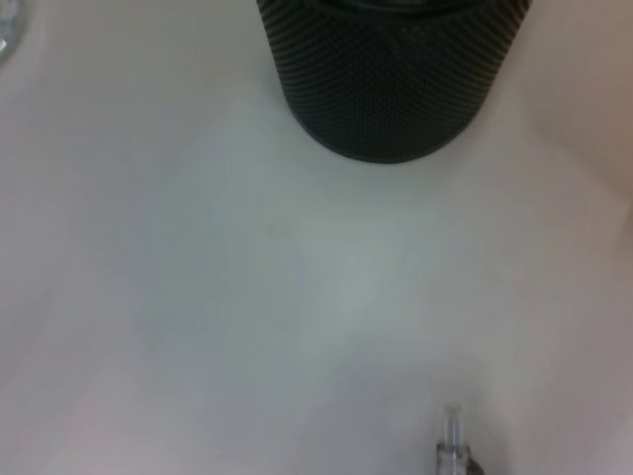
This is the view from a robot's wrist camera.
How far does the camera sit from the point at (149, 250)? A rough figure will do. Roughly 0.21 m from the viewpoint.
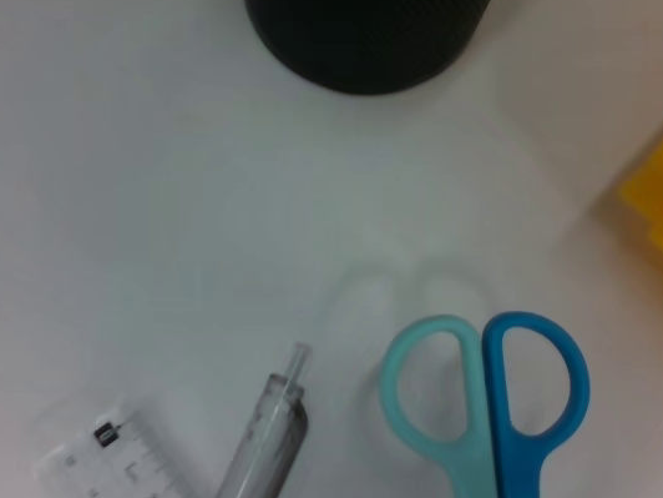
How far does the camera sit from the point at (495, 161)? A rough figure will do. Roughly 0.23 m from the viewpoint.
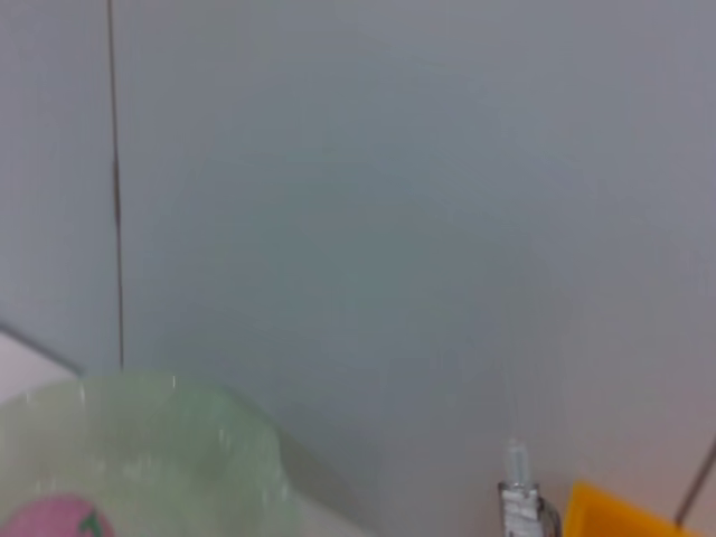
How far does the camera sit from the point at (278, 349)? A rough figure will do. Roughly 0.44 m from the viewpoint.
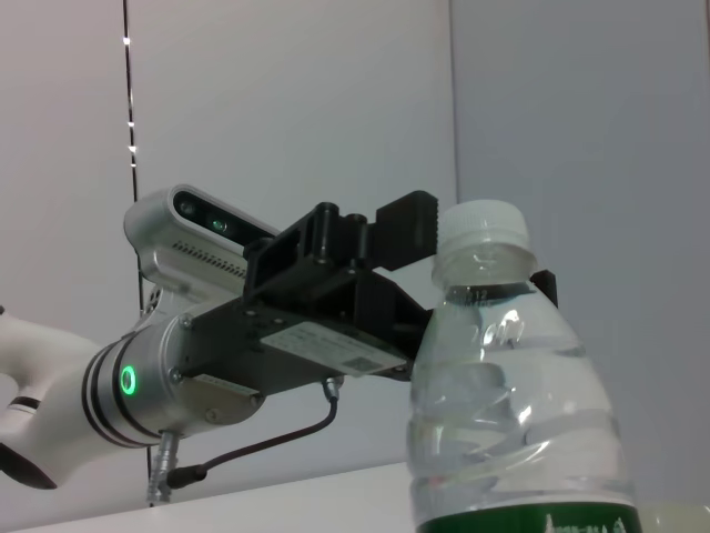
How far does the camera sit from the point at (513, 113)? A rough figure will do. Roughly 0.76 m from the viewpoint.
